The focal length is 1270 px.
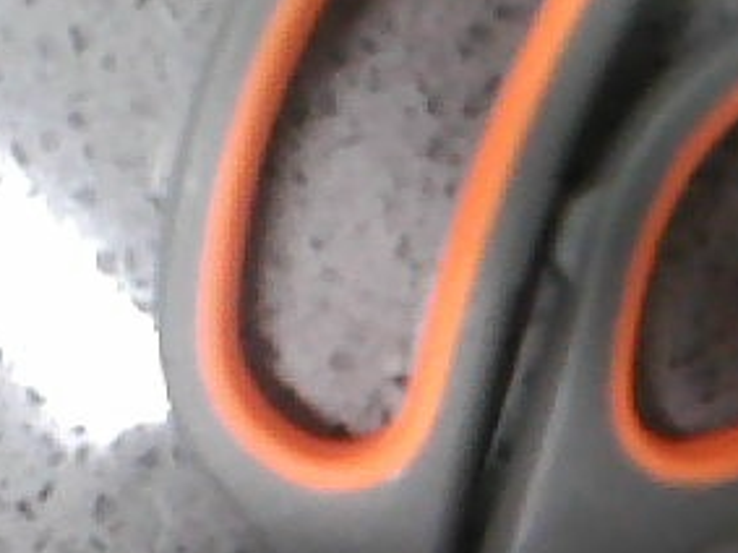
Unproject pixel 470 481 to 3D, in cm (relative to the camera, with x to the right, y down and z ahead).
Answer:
(0.9, 1.9, 11.6)

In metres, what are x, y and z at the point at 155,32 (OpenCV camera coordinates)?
(-0.020, -0.023, 0.125)

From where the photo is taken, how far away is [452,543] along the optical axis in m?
0.117

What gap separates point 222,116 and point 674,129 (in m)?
0.040

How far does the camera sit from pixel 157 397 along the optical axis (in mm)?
127

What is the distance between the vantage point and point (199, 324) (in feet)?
0.384

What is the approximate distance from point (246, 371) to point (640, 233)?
38 millimetres

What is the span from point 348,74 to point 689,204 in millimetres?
35

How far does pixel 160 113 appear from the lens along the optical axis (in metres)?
0.125

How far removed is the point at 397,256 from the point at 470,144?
1.3 cm

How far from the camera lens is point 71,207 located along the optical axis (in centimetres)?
12.6

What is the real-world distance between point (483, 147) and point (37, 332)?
4.7 cm

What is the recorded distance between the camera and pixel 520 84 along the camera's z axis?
11.2 cm

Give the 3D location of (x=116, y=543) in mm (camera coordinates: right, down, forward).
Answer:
(-25, 27, 128)

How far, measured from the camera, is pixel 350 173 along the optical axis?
0.405ft

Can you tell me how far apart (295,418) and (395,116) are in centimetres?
3.1

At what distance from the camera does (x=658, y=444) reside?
0.116 metres

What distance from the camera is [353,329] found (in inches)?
4.91
